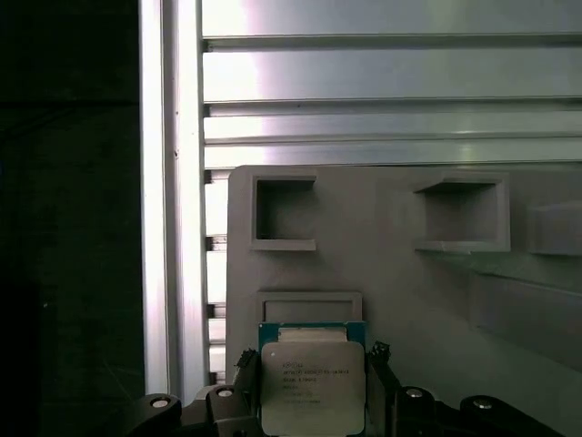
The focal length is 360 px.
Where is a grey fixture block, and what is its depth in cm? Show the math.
Position in the image: (466, 202)
Endpoints: (425, 211), (508, 211)
Size in the image = 508 - 425 = 83 px
Actual size: about 4.6 cm
Depth = focal length * actual size / size in the image = 360 * 4.6 / 83 = 20.0 cm
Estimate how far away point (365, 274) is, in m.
0.21
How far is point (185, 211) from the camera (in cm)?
21.6
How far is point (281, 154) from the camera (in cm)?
21.8
